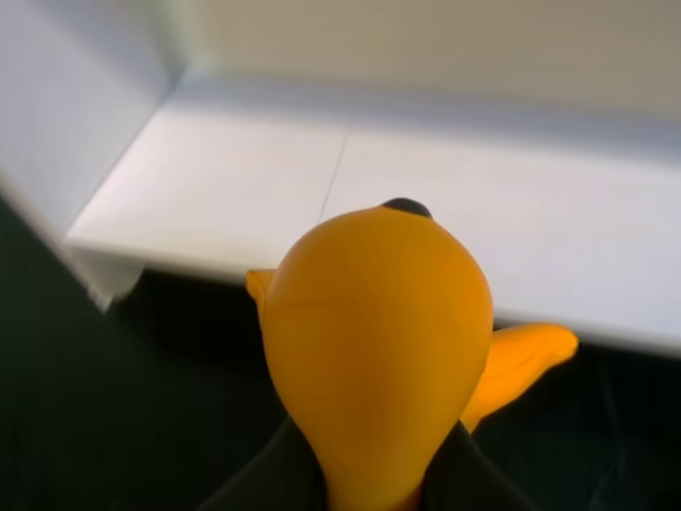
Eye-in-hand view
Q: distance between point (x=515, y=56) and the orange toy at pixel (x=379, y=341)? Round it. 32 centimeters
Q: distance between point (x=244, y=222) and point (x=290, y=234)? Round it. 3 centimeters
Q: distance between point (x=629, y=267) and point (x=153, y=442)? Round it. 32 centimeters
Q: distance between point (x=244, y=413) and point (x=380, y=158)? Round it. 21 centimeters
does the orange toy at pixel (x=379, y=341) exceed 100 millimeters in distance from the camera no
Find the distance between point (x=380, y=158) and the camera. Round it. 34 centimeters
